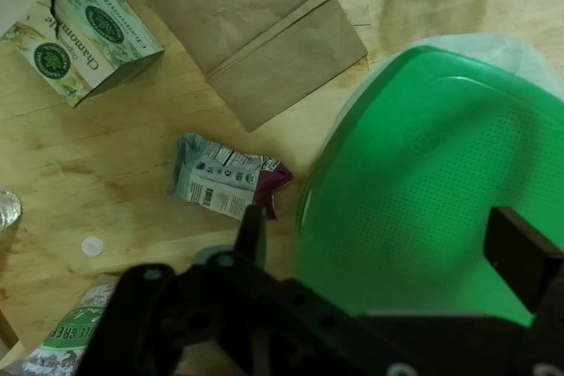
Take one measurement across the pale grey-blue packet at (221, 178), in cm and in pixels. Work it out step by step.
True span ≈ 12.2 cm
Edge pixels: (175, 164), (274, 194)
Apparent span = √((274 − 175)² + (194 − 164)²) = 103 px
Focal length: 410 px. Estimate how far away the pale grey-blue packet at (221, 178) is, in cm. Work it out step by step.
Distance = focal length × true span ÷ apparent span = 410 × 12.2 ÷ 103 = 48.6 cm
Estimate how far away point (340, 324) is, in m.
0.08
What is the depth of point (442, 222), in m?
0.28
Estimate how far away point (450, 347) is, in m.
0.09
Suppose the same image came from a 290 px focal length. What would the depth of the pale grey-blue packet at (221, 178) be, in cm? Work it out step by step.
Distance = focal length × true span ÷ apparent span = 290 × 12.2 ÷ 103 = 34.3 cm
